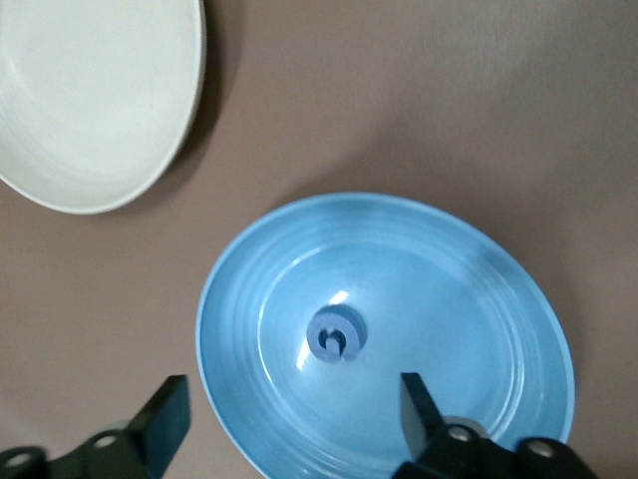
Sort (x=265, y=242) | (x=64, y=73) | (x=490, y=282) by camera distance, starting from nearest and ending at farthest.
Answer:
(x=490, y=282) < (x=265, y=242) < (x=64, y=73)

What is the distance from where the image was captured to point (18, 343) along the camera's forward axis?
32.0cm

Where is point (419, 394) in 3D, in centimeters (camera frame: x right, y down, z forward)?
(3.3, 5.2, 12.9)

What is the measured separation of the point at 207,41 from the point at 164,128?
5.3cm

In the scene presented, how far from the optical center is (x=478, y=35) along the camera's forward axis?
0.169 m

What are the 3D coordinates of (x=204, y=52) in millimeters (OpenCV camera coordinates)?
(-57, -92, 188)

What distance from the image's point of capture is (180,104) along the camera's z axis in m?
0.213

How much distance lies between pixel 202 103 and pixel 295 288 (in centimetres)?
11.6

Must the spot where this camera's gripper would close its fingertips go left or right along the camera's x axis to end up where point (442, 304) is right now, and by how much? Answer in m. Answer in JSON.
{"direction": "right", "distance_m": 0.071}

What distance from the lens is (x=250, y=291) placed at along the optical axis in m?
0.220

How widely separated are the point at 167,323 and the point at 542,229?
23.4 centimetres

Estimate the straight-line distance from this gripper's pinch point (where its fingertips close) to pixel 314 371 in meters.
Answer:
0.066

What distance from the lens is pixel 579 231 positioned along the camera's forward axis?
6.94 inches

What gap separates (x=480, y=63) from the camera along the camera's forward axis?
0.561ft

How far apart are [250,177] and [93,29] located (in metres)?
0.127

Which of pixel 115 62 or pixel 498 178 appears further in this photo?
pixel 115 62

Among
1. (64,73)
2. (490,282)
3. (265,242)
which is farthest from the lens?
(64,73)

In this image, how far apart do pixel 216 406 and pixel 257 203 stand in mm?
122

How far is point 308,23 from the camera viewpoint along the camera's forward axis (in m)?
0.188

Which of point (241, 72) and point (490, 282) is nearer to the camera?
point (490, 282)

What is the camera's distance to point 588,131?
0.543ft

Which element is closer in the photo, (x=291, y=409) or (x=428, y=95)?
(x=428, y=95)

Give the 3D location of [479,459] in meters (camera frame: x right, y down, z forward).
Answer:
(0.040, 0.055, 0.097)

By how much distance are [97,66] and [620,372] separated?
32.8cm

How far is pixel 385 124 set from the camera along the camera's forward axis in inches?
7.46

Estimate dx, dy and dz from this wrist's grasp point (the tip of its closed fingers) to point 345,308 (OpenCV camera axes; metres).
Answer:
(0.024, -0.023, 0.048)

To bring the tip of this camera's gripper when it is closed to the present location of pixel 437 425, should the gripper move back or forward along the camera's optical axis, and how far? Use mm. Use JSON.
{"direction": "back", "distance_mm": 50}
